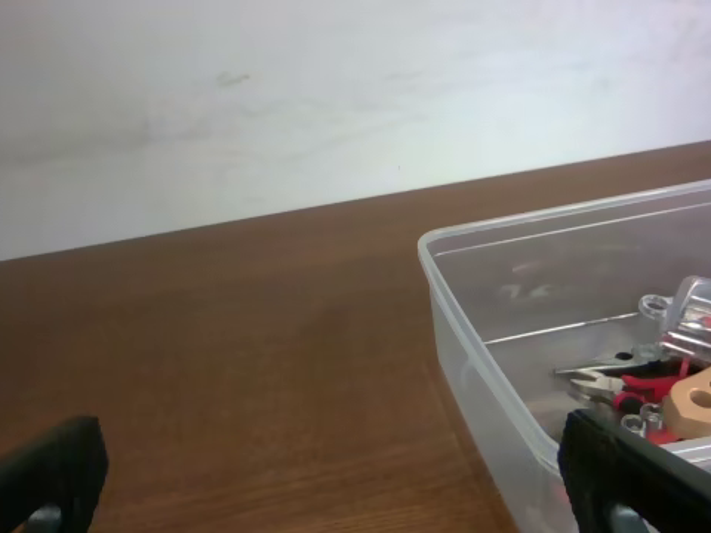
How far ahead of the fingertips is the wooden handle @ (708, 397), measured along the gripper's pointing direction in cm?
11.7
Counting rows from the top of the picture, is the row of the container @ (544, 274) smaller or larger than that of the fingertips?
smaller
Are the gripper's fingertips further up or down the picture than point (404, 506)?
up
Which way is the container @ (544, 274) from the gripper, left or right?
right
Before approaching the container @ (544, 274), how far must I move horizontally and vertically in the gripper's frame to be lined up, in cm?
right: 14.6, down: 8.0
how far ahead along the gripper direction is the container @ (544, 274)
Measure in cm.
23.0
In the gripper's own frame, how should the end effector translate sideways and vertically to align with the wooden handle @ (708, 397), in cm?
right: 18.9, down: 9.3
